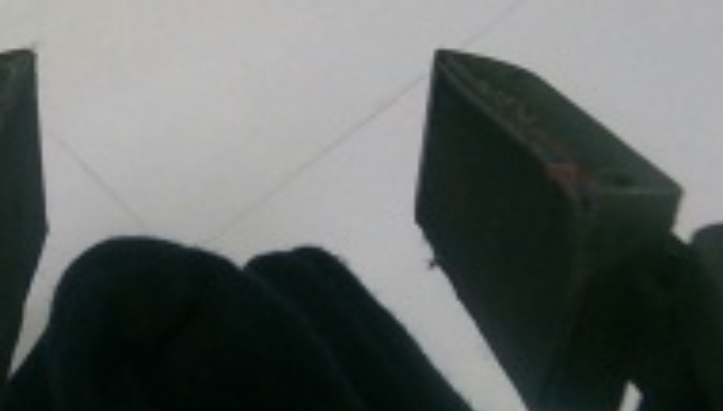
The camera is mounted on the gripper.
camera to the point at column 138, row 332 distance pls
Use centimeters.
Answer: 15.8
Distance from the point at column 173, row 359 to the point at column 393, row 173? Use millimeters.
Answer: 110
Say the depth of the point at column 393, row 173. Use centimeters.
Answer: 25.0
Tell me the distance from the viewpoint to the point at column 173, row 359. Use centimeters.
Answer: 15.8
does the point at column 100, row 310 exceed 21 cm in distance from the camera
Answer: no
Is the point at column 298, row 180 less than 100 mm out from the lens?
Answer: no
